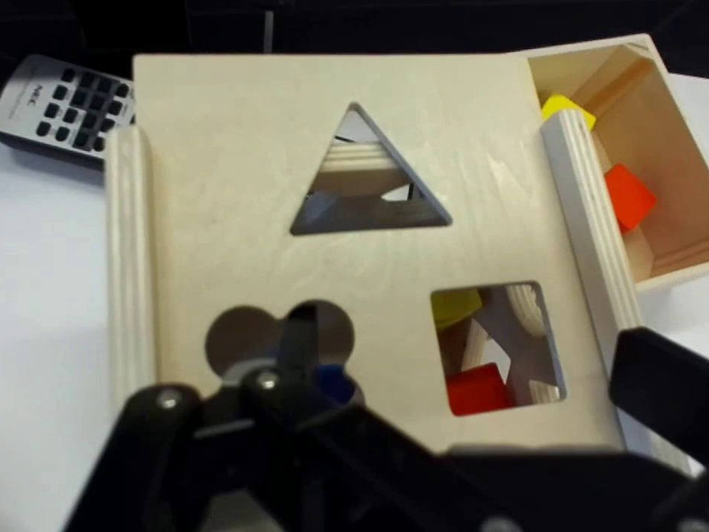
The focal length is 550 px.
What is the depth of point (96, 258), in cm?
26.8
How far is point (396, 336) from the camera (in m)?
0.152
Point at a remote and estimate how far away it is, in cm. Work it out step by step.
Location: (65, 103)
Edge pixels: (51, 156), (77, 65)
Size in the image = √((77 - 51)² + (156 - 65)²) = 95 px
Physical size ≈ 4.9 cm
Depth = focal length × physical size / size in the image = 550 × 4.9 / 95 = 28.4 cm
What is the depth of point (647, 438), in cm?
15.0
